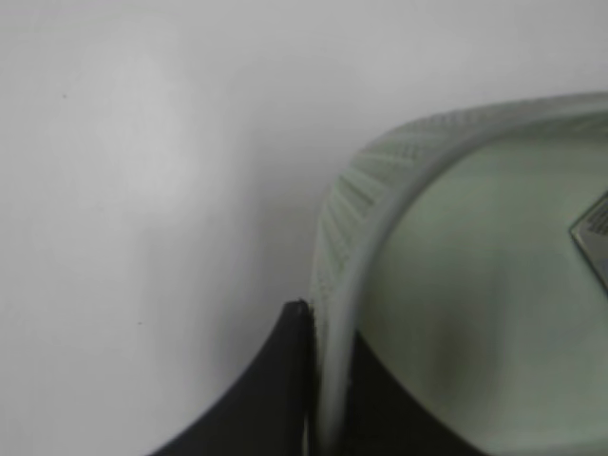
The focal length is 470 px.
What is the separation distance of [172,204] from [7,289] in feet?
0.284

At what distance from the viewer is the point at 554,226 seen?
213 millimetres

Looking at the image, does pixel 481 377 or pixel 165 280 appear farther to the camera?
pixel 165 280

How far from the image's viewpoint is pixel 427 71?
0.845ft

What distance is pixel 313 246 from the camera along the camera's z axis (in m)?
0.257

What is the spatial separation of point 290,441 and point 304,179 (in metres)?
0.193

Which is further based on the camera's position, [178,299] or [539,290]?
[178,299]

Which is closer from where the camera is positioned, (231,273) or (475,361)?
(475,361)

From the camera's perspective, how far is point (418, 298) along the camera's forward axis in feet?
0.675

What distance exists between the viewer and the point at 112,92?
0.223 metres

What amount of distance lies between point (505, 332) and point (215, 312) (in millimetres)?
144

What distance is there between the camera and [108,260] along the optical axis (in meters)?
0.234

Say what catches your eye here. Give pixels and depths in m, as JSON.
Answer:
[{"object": "basket", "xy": [418, 190], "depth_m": 0.205}]

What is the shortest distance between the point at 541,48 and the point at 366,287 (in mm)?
181

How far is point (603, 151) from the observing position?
0.215 meters

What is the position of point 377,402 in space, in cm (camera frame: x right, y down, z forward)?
(1.2, 3.0, 7.5)

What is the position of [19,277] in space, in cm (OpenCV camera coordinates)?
(-13.6, 3.1, 22.6)

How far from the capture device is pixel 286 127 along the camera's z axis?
0.245 metres
